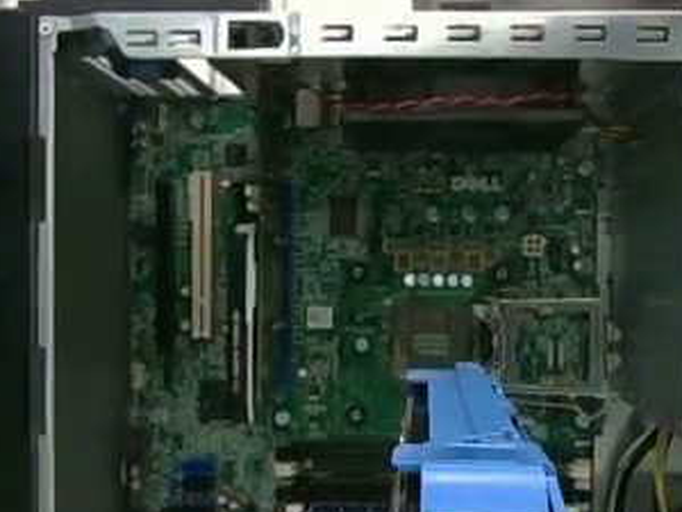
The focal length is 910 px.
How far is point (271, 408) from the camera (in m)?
0.472
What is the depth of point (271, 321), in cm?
42.6
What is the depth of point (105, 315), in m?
0.421
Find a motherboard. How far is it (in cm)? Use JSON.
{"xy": [314, 265], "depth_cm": 47.2}
